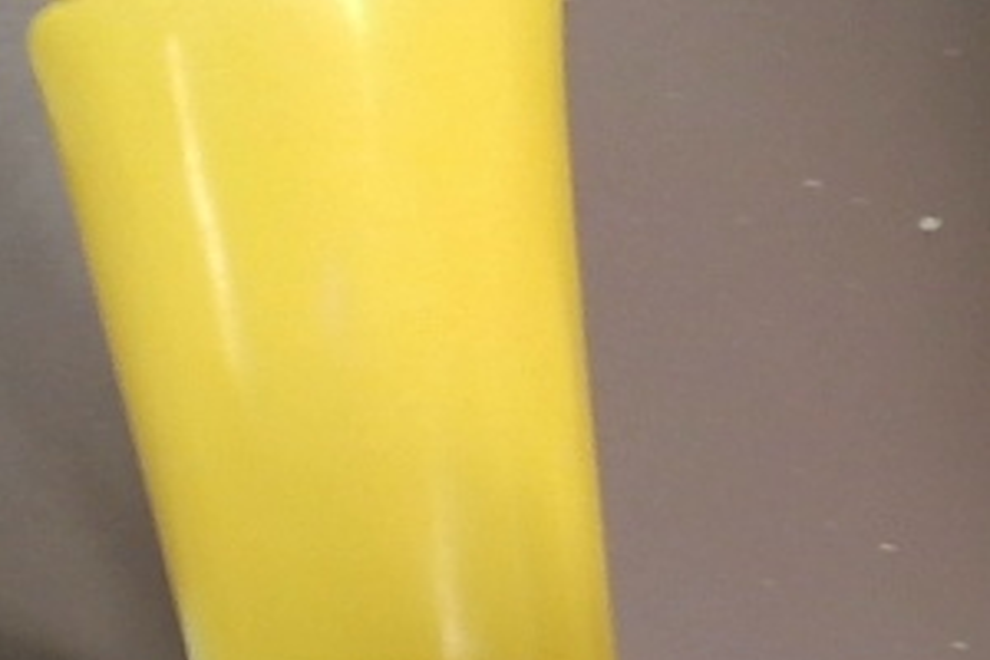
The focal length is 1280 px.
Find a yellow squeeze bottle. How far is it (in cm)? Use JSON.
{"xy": [298, 47], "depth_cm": 8.2}
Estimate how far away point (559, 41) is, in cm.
9.7
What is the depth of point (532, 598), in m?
0.097
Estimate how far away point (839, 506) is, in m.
0.336
